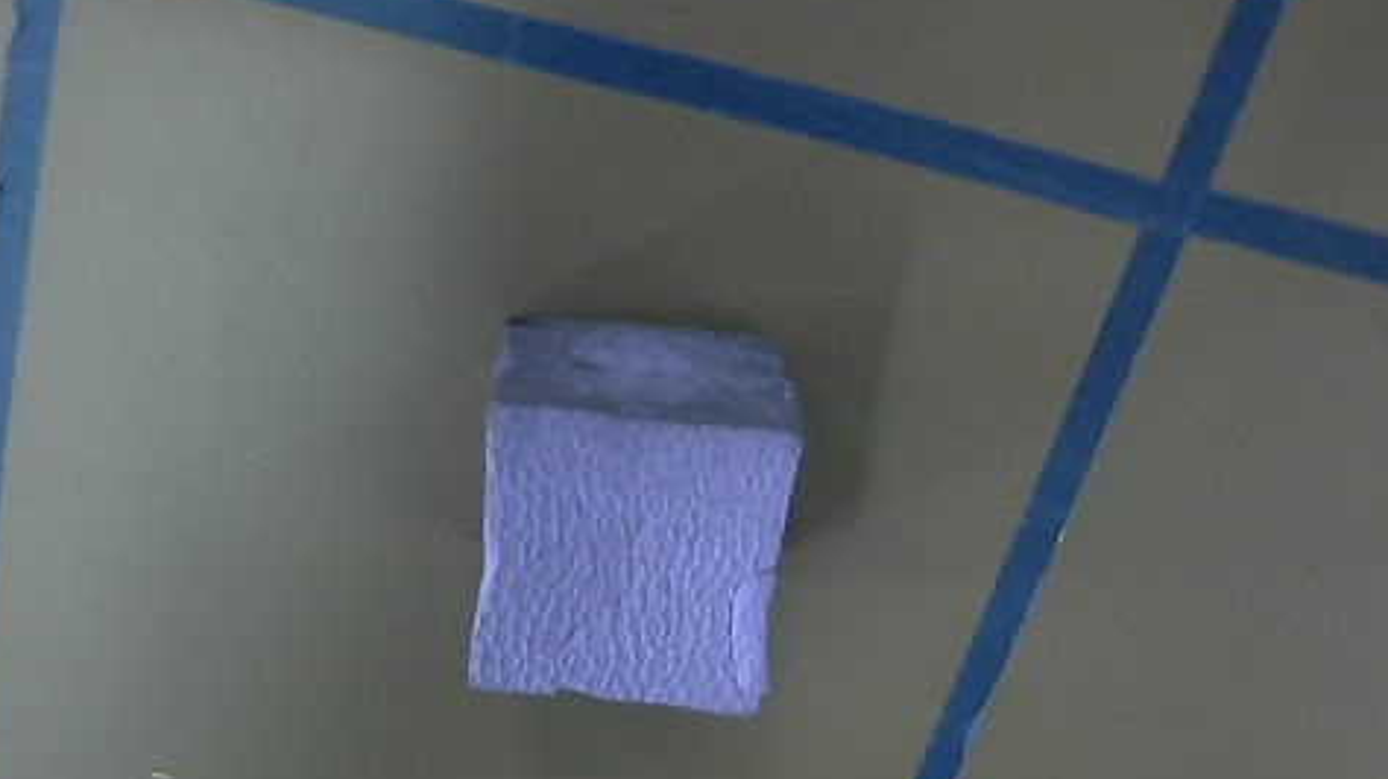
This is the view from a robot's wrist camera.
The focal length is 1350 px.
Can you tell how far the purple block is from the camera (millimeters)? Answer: roughly 239 mm
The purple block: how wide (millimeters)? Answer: roughly 54 mm
